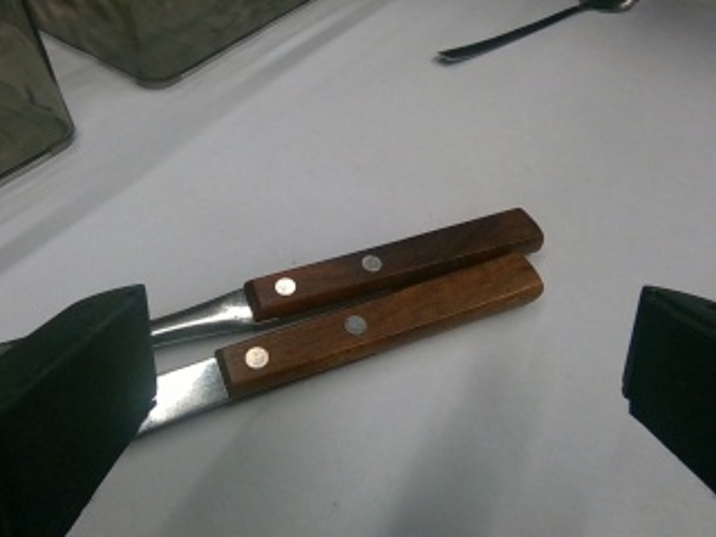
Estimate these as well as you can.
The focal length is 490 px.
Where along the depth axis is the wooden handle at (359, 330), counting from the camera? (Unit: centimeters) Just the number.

13.3

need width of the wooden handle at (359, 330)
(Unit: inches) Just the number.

0.5

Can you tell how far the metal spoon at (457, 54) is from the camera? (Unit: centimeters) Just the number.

24.2

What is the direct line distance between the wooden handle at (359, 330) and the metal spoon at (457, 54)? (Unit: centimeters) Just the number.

17.3

